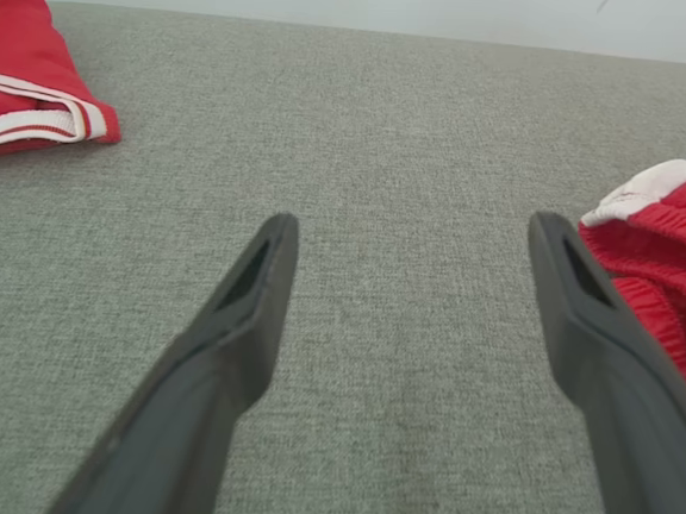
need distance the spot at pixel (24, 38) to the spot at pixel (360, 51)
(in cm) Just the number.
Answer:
17.7
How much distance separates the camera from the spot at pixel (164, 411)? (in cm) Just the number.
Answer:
7.2
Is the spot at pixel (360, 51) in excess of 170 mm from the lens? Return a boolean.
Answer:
True
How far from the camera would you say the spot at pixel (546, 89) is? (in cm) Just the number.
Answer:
32.4
